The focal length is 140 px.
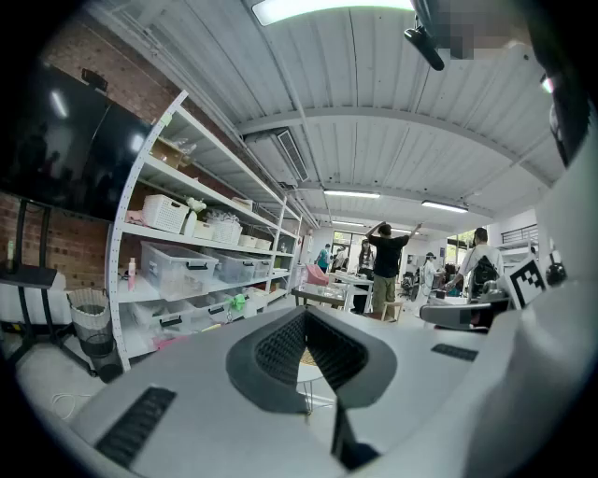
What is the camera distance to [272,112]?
5.120 ft

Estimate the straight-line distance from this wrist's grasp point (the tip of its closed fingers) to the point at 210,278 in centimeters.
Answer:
115.0

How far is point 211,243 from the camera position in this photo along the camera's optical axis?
1.106 m

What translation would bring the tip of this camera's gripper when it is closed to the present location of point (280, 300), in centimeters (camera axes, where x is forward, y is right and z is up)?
(272.7, -44.1, -127.0)

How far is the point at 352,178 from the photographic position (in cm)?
287.7

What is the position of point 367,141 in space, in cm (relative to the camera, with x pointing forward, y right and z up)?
(178.3, 101.6, 148.4)

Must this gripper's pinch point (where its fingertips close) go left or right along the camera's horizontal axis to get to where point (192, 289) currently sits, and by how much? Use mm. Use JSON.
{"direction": "left", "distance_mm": 784}

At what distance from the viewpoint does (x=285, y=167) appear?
2416mm

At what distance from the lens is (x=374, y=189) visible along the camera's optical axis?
2.915 metres

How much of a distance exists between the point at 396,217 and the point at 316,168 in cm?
346.5

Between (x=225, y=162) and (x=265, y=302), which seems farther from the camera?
(x=265, y=302)

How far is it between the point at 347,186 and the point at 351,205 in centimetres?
137.0

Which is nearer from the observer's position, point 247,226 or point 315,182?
point 247,226

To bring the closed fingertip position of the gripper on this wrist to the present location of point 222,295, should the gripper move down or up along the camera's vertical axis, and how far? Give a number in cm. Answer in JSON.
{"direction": "down", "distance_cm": 54.9}

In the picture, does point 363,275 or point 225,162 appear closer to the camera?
point 225,162

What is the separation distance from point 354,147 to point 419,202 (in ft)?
6.694

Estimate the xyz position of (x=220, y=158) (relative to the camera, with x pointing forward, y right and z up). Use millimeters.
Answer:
(1182, -799, 800)

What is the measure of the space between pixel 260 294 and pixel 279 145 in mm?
2276

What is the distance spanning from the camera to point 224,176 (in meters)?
1.605

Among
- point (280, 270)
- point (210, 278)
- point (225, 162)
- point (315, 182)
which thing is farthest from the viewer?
point (315, 182)

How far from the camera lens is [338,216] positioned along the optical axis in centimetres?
489.3

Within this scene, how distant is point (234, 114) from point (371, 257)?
353.3 centimetres

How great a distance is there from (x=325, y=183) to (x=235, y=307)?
3.129 m

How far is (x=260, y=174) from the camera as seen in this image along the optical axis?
101.58 inches

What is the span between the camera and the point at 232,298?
1288 millimetres

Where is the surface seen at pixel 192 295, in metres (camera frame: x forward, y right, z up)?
(0.825, -0.778, -0.413)

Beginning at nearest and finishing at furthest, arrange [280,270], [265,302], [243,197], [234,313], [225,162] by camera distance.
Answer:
[225,162] < [234,313] < [265,302] < [243,197] < [280,270]
